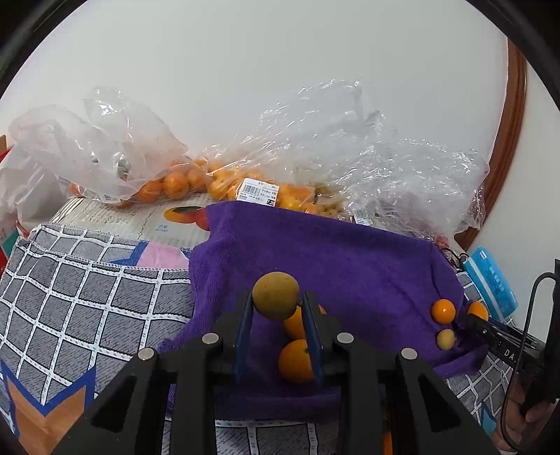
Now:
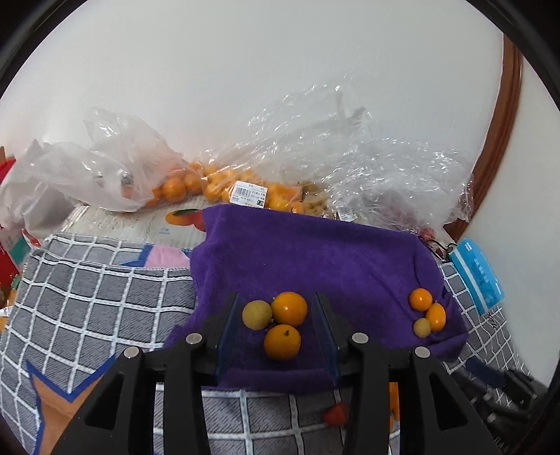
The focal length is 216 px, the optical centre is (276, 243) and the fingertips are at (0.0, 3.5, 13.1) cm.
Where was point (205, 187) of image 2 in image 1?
[210, 184]
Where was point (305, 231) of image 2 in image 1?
[319, 234]
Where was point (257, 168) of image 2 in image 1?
[267, 166]
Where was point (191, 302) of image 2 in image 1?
[188, 310]
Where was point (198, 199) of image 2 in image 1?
[202, 197]
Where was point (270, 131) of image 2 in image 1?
[283, 125]
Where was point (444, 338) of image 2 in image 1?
[465, 350]
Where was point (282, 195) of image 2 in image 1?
[295, 195]
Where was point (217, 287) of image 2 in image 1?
[223, 289]
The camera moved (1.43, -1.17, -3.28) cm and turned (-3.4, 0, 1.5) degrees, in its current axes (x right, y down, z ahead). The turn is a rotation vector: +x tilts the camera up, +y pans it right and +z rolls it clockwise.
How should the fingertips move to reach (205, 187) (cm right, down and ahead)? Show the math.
In image 1: (210, 184)
Lens distortion: small
Corrected for the turn = (210, 184) rotated by (3.4, 0, -1.5) degrees = (207, 172)
Parallax in y = 172 - 187 = -15 px
Pixels from centre = 172 - 243 = -71 px
Depth = (focal length * move down - pixels from centre * move ahead) / parallax = (216 * (-1.17) - (-71) * (-3.28)) / (-15) = (-252.72 - 232.88) / (-15) = -485.6 / (-15) = 32.4 cm
Right of the camera ≈ -11.3 cm
Down from the camera ≈ -9.0 cm
Offset = (right, down, depth) - fingertips = (-11.3, -9.0, 32.4) - (0.0, 3.5, 13.1) = (-11.3, -12.5, 19.3) cm
Between the fingers? no
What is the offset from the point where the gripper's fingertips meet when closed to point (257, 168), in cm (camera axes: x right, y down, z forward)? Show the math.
In image 1: (267, 166)
Lens distortion: small
Corrected for the turn = (267, 166) rotated by (3.4, 0, -1.5) degrees = (265, 151)
Parallax in y = 151 - 168 = -17 px
Pixels from centre = 151 - 243 = -92 px
Depth = (focal length * move down - pixels from centre * move ahead) / parallax = (216 * (-1.17) - (-92) * (-3.28)) / (-17) = (-252.72 - 301.76) / (-17) = -554.48 / (-17) = 32.6 cm
Right of the camera ≈ -3.0 cm
Down from the camera ≈ -12.0 cm
Offset = (right, down, depth) - fingertips = (-3.0, -12.0, 32.6) - (0.0, 3.5, 13.1) = (-3.0, -15.5, 19.5) cm
Between the fingers? no
